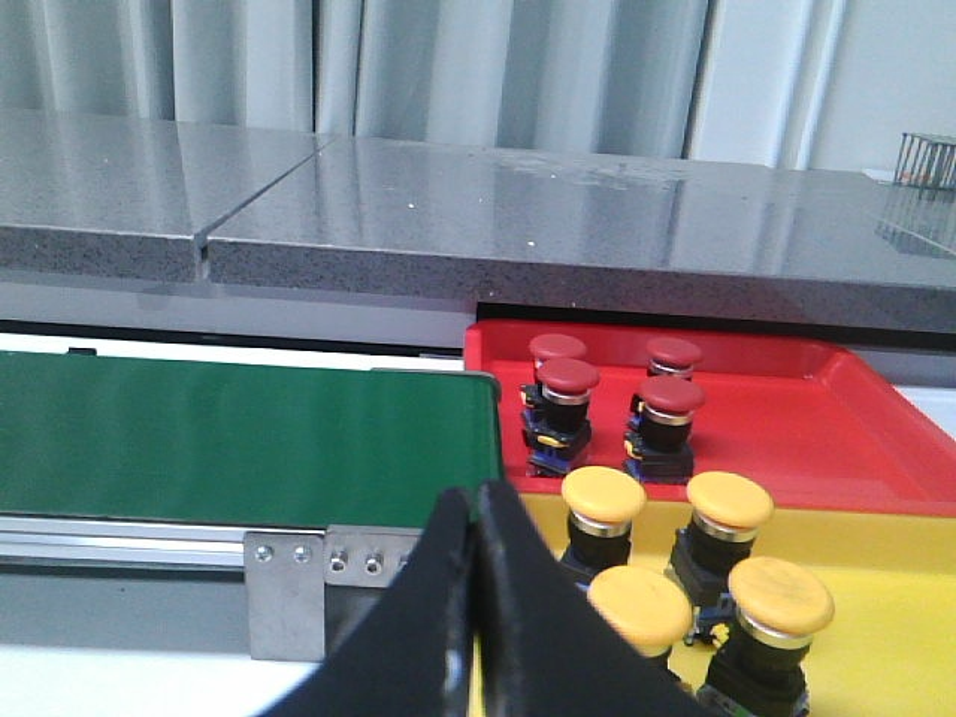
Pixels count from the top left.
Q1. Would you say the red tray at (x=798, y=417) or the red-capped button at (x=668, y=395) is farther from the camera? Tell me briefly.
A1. I think the red tray.

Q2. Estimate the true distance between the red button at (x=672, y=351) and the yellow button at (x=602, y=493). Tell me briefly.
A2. Roughly 7 in in a straight line.

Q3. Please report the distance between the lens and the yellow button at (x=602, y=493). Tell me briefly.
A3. Approximately 13 in.

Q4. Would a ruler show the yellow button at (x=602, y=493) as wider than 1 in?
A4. yes

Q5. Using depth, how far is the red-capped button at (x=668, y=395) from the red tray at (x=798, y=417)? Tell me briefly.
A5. That's roughly 8 in.

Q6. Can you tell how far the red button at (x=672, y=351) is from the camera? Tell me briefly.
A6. The depth is 19 in.

